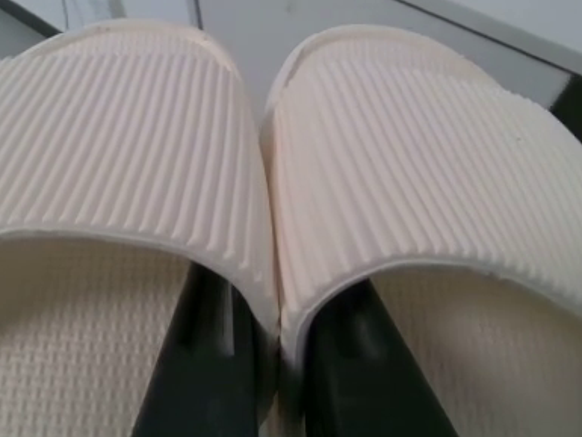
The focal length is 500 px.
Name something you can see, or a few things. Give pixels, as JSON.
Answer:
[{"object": "slippers", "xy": [130, 158]}]

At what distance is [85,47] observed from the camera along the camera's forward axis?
0.162 m

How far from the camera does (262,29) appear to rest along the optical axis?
1.308ft

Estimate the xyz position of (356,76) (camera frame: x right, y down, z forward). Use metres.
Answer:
(0.017, -0.039, 0.141)

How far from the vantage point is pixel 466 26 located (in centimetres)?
30.1

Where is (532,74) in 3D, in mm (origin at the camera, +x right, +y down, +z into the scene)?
(135, -81, 301)

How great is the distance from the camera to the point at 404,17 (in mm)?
320

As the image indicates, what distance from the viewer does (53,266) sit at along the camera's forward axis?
119 millimetres

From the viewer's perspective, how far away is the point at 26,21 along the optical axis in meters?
1.538

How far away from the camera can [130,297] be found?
0.120 m

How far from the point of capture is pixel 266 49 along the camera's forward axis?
0.412 meters
